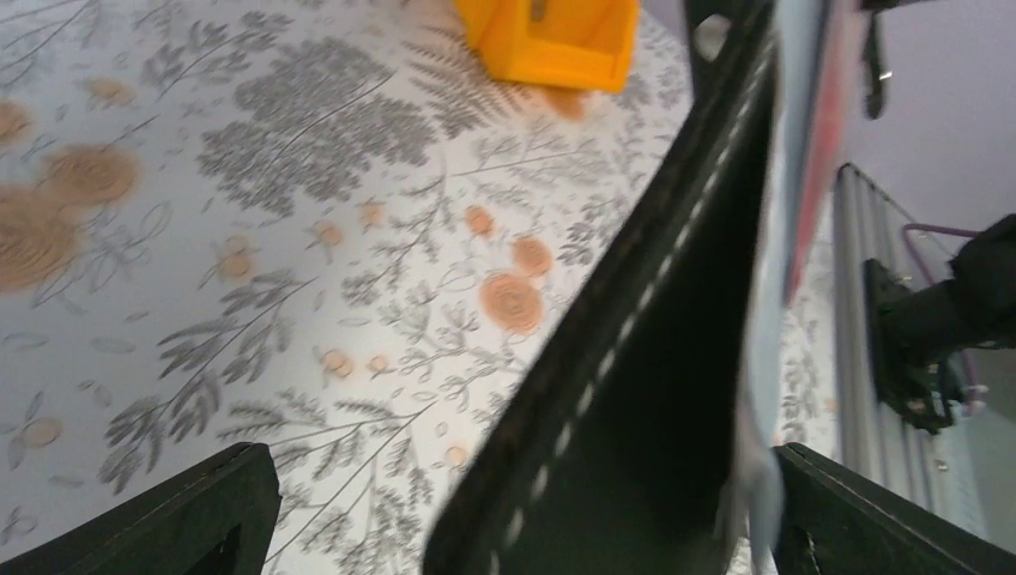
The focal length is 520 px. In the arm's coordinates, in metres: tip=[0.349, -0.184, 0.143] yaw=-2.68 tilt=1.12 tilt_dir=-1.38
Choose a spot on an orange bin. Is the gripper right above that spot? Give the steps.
Orange bin: at (562, 48)
Where the gripper would land: (348, 560)
Gap right in the image ~ 0.085 m
Gap up in the image ~ 0.334 m
Image right, in the arm's axes = (cos(yaw), sin(yaw)) = (cos(-2.68), sin(-2.68)) = (-0.895, -0.445)
Image up, in the arm's axes = (-sin(yaw), cos(yaw)) = (0.445, -0.895)
Move = gap right * image right + gap up * image up = 0.085 * (-0.895, -0.445) + 0.334 * (0.445, -0.895) = (0.073, -0.337) m
New position = tip + move = (0.349, -0.184) + (0.073, -0.337) = (0.422, -0.521) m
Distance to move = sqrt(0.073**2 + (-0.337)**2) = 0.345 m
Lined up (within 0.02 m)? 0.345 >= 0.02, so no
